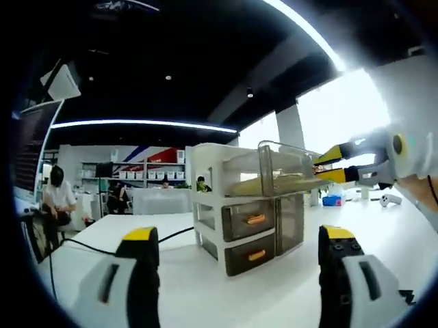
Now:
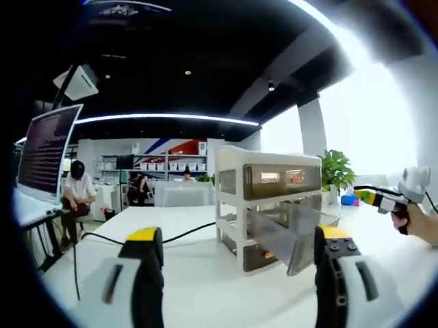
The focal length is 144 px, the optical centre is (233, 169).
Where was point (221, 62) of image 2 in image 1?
[202, 68]
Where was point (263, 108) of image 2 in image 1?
[241, 115]
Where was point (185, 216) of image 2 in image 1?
[164, 222]
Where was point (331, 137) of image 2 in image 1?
[309, 141]
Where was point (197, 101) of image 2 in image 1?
[176, 108]
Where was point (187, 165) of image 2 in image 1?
[165, 173]
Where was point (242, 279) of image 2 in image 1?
[226, 283]
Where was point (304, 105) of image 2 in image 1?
[282, 111]
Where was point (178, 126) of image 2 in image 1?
[157, 133]
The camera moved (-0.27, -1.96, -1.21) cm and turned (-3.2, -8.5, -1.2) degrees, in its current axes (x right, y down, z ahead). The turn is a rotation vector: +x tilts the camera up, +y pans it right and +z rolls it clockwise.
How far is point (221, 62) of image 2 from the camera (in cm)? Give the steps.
In image 1: (202, 68)
Lens distortion: too large to triangulate
Depth by eye ≈ 196.8 cm
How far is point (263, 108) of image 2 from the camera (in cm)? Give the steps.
In image 1: (241, 115)
Lens distortion: too large to triangulate
Depth by eye ≈ 355.6 cm
